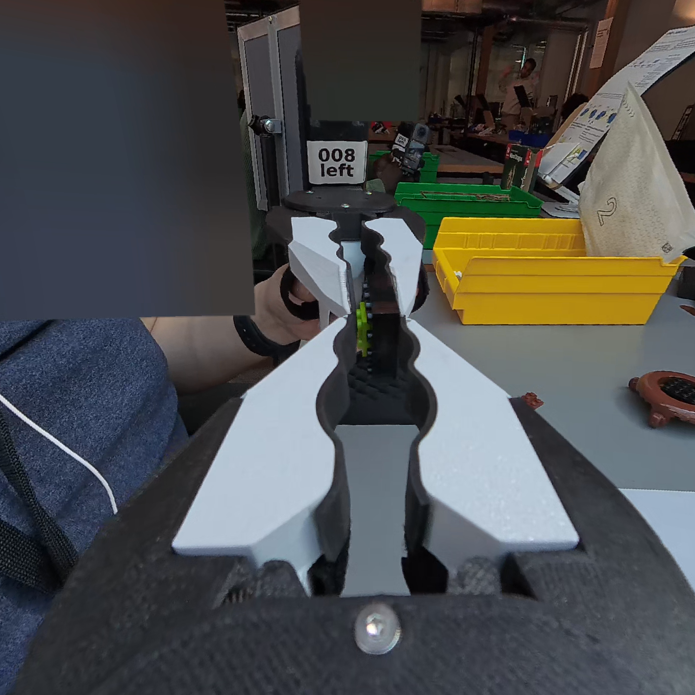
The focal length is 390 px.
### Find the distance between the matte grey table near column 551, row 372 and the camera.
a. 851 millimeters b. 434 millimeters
b

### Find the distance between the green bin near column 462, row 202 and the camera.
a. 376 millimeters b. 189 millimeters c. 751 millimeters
c

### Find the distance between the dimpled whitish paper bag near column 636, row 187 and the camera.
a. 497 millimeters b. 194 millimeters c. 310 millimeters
a

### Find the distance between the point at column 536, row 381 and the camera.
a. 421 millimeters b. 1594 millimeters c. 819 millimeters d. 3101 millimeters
a

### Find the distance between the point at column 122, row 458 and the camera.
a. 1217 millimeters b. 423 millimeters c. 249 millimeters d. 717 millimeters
c

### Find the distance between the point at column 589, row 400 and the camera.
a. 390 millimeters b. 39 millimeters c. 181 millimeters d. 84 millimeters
a

